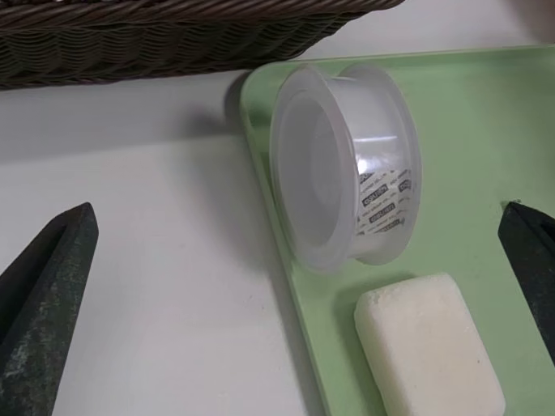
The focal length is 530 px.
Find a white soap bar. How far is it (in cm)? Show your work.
Position in the image: (437, 383)
Edges: (375, 378), (480, 339)
Size in pixels = √((480 − 375)² + (378 − 339)²) = 112 px
Physical size ≈ 6.3 cm
Distance = focal length × physical size / size in pixels = 530 × 6.3 / 112 = 29.8 cm
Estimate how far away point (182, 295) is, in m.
0.292
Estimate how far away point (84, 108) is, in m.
0.322
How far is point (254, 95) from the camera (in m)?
0.345
